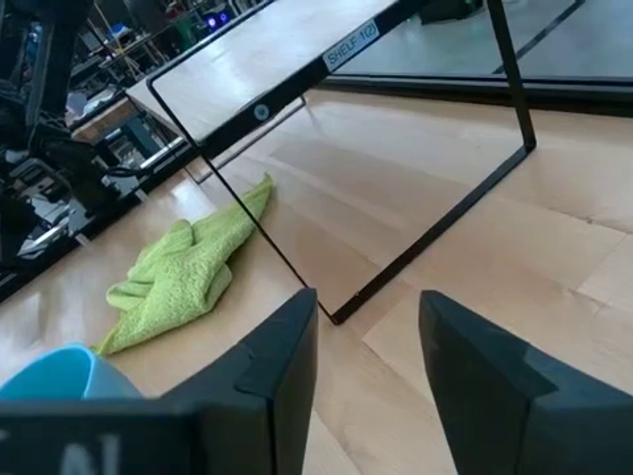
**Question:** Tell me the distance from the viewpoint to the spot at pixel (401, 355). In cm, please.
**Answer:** It's roughly 23.7 cm from the lens.

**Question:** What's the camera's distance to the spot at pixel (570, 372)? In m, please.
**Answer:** 0.065 m or so.

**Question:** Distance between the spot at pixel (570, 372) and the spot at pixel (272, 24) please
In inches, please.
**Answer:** Around 14.3 in.

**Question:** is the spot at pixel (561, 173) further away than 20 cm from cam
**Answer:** yep

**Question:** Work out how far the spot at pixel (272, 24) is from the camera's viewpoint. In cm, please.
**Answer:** Approximately 36.0 cm.

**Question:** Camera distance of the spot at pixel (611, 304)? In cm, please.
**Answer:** Somewhere near 19.8 cm.

